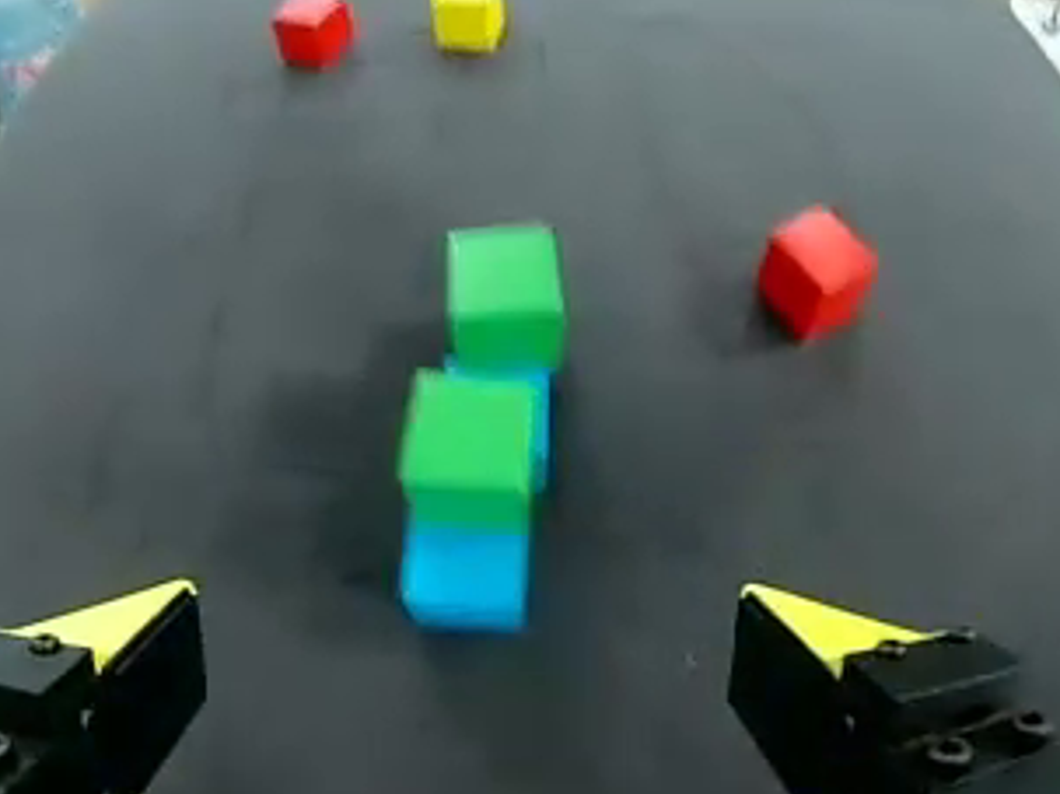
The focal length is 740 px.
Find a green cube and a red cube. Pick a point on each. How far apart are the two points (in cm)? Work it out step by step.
Green cube: at (505, 274), depth ≈ 20.5 cm
Red cube: at (816, 274), depth ≈ 22.9 cm
Offset across the image ≈ 10.8 cm
Depth offset = 22.9 − 20.5 = 2.4 cm
Straight-line distance = √(offset across the image² + depth offset²) = √(10.8² + 2.4²) = 11.1 cm
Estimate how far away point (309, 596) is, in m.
0.215
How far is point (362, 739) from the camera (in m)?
0.188
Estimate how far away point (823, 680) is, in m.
0.075
